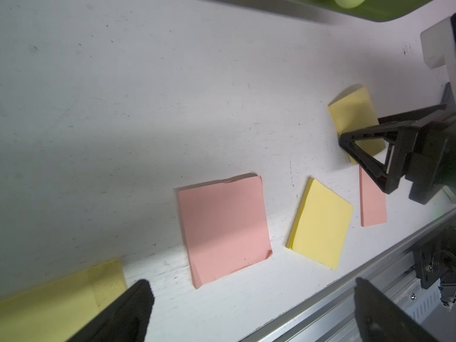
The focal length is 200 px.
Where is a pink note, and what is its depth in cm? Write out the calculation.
Position in the image: (223, 215)
Edge pixels: (218, 183), (234, 271)
Size in the image = sqrt((234 - 218)^2 + (271 - 183)^2) = 89 px
Real size: about 7.6 cm
Depth = focal length * real size / size in the image = 200 * 7.6 / 89 = 17.1 cm
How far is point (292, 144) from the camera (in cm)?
22.0
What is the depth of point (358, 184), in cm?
26.9
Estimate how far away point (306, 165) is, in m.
0.229
